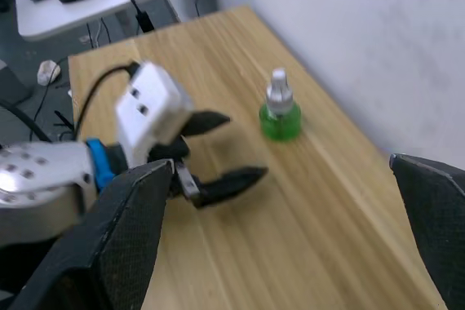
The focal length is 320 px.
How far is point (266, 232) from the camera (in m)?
0.280
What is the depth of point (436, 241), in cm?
8.0
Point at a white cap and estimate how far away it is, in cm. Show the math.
Position in the image: (281, 102)
Opposite edges: (279, 68), (279, 113)
Apparent size = 113 - 68 = 45 px
Physical size ≈ 4.4 cm
Distance from the camera = focal length · physical size / apparent size = 320 · 4.4 / 45 = 31.3 cm
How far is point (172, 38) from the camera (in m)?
0.498
